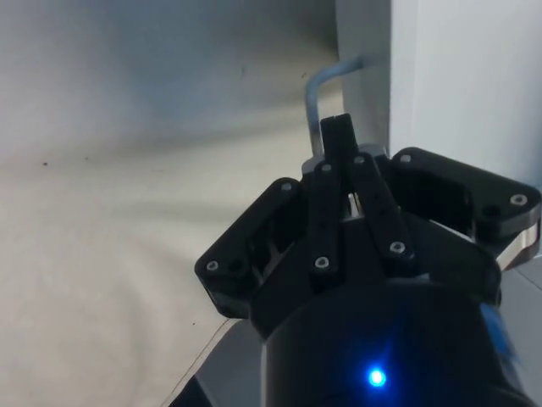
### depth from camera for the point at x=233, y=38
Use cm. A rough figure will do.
Around 46 centimeters.

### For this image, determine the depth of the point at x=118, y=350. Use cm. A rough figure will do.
Around 63 centimeters.

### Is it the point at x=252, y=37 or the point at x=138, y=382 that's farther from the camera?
The point at x=138, y=382.

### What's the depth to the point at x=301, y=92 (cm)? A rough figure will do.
Around 55 centimeters.

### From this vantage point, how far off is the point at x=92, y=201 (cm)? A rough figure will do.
Around 48 centimeters.

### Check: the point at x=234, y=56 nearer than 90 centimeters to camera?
Yes.

